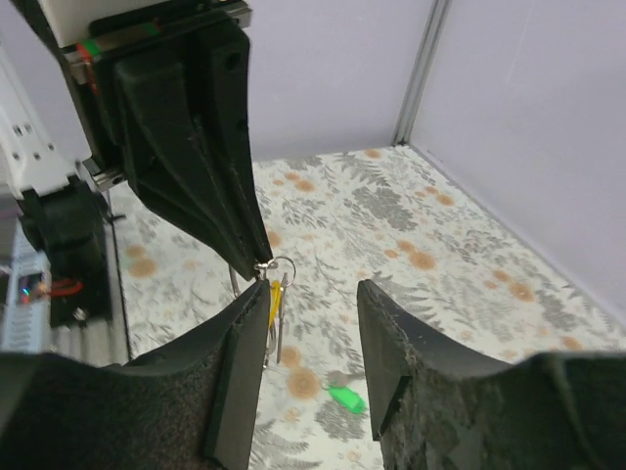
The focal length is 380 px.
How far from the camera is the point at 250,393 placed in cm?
10.8

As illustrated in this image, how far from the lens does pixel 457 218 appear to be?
773mm

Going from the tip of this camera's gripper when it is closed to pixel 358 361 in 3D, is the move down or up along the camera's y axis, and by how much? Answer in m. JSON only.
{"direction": "down", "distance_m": 0.140}

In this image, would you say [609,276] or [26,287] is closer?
[26,287]

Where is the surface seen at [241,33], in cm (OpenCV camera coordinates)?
(-3.1, -8.3, 15.4)

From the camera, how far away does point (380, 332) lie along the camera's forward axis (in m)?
0.100

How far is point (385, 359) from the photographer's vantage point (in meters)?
0.095

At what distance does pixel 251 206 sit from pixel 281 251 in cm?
43.5

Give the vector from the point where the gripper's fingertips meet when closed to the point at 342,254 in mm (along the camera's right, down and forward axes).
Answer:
(45, 6, 496)

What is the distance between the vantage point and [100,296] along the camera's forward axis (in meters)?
0.505

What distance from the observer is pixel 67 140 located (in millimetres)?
707

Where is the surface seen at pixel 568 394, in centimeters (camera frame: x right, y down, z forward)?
(2.2, 1.3, 3.2)

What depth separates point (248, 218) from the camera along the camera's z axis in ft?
0.649

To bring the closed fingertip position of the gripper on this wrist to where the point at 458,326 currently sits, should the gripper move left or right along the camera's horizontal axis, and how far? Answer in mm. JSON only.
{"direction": "right", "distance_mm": 210}

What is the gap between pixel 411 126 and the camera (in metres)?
1.007

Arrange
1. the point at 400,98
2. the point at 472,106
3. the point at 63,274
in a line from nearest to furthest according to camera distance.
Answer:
the point at 63,274 < the point at 472,106 < the point at 400,98

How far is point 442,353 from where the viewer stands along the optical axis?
78 millimetres

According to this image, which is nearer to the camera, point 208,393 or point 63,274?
point 208,393

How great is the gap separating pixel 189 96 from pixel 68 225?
365 mm

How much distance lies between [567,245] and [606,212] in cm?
9.0

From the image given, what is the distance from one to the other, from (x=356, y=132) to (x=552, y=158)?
17.81 inches

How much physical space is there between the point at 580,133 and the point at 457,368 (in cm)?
73.8

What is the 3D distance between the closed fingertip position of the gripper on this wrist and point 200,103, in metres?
0.094

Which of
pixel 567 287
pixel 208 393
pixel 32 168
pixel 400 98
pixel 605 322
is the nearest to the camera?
pixel 208 393

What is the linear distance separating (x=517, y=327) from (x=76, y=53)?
625mm

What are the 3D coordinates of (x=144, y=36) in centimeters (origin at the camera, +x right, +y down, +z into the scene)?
(-6.3, -7.4, 13.9)
